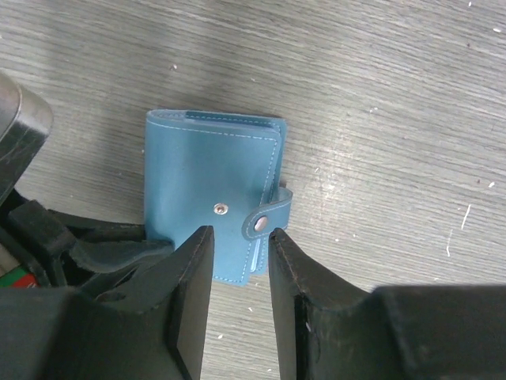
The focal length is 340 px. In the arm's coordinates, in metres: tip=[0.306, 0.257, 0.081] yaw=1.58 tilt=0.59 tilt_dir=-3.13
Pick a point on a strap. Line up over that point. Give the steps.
Strap: at (262, 224)
Going straight down, the gripper lands at: (240, 200)
Error right in the image ≈ 0.013 m
Error up in the image ≈ -0.012 m
Image right, in the arm's axes = (cos(yaw), sin(yaw)) = (cos(1.58), sin(1.58)) = (-0.009, 1.000)
Image up, in the arm's axes = (-sin(yaw), cos(yaw)) = (-1.000, -0.009)
Move = error right * image right + error up * image up = 0.013 * (-0.009, 1.000) + (-0.012) * (-1.000, -0.009) = (0.012, 0.013) m
Target = tip + move = (0.306, 0.257) + (0.012, 0.013) = (0.318, 0.270) m
Distance to move = sqrt(0.012^2 + 0.013^2) = 0.018 m
Lined up before the move (within 0.02 m)? 0.018 < 0.02, so yes
